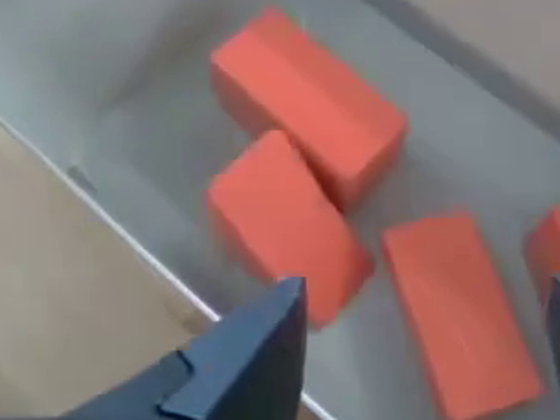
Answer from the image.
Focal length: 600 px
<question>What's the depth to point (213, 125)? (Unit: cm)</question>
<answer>21.6 cm.</answer>
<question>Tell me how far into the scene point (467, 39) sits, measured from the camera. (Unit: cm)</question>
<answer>21.0 cm.</answer>
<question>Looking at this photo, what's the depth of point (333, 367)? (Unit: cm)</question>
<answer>19.3 cm.</answer>
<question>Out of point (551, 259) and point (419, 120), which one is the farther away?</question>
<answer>Point (419, 120).</answer>
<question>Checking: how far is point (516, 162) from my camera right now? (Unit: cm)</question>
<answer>20.5 cm.</answer>
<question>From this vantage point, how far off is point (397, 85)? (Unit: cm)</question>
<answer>21.9 cm.</answer>
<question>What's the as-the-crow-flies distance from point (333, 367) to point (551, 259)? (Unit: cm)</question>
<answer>7.7 cm.</answer>
